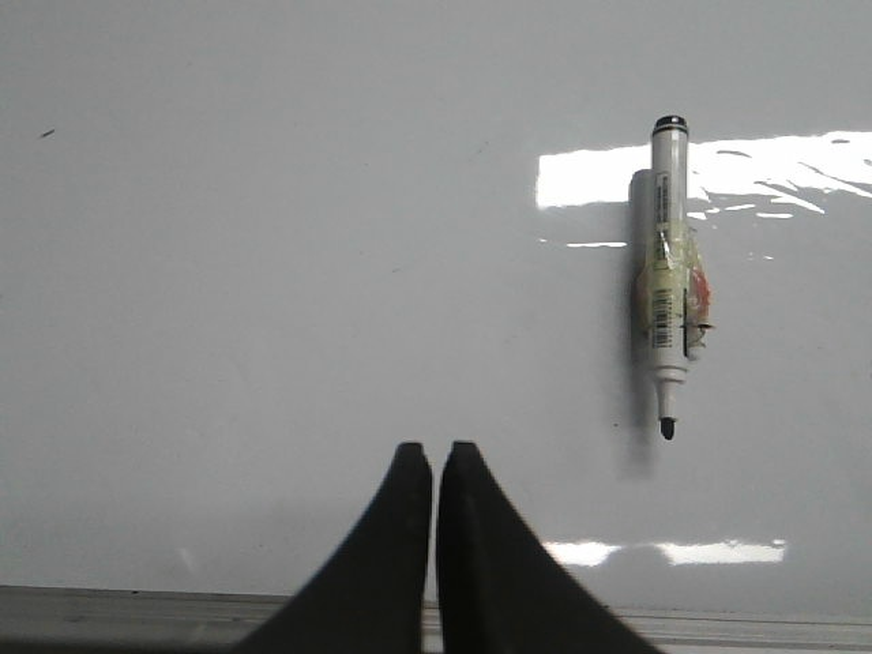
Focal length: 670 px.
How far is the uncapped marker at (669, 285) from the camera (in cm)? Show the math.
True span ≈ 13.1 cm
Edge pixels: (669, 116), (669, 438)
Span in pixels = 438 − 116 = 322 px
Depth = focal length × true span ÷ span in pixels = 670 × 13.1 ÷ 322 = 27.3 cm
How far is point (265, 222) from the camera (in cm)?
30.1
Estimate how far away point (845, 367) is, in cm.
27.6
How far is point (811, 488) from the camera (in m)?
0.26
